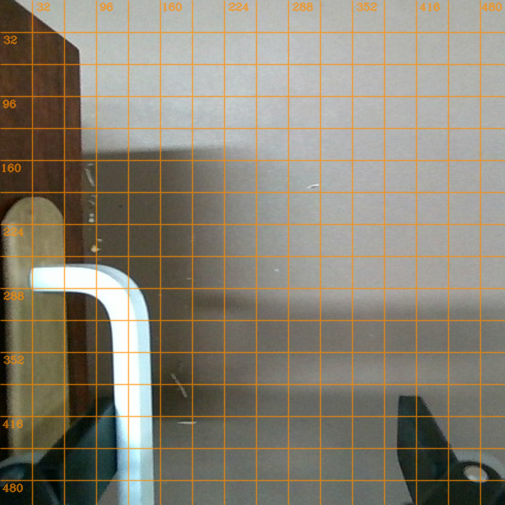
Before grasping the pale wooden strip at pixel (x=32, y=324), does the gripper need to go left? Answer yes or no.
yes
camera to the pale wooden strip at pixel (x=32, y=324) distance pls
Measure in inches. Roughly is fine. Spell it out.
six inches
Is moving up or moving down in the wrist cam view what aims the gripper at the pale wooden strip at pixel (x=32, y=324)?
up
